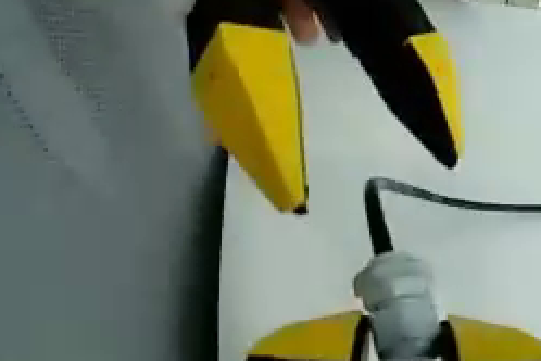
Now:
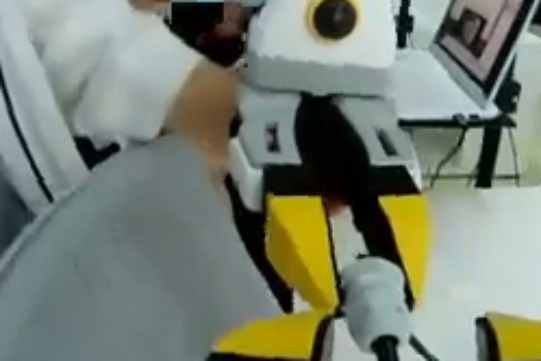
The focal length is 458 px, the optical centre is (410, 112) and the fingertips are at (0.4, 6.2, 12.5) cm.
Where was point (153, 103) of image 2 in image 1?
out of view
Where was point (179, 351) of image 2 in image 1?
[75, 138]
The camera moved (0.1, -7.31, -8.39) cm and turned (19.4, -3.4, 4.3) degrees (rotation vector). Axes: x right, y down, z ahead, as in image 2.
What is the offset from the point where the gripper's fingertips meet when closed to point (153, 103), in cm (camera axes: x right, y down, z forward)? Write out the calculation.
Same point in image 1: out of view, so can't triangulate
Depth: about 29.9 cm
Right of the camera: about -18.9 cm
Down from the camera: about -0.7 cm
From the fingertips = (right, down, depth) - fingertips = (-18.9, -0.7, 29.9) - (0.4, 6.2, 12.5) = (-19.3, -6.9, 17.4) cm
Would closing now pinch that exact spot? no
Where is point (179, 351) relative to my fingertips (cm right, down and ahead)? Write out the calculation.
Same point in image 1: (75, 138)
Lens distortion: too large to triangulate
Depth: about 26.7 cm
Right of the camera: about -16.6 cm
Down from the camera: about 17.2 cm
From the fingertips = (right, down, depth) - fingertips = (-16.6, 17.2, 26.7) - (0.4, 6.2, 12.5) = (-17.0, 11.0, 14.2) cm
Would closing now pinch that exact spot? no
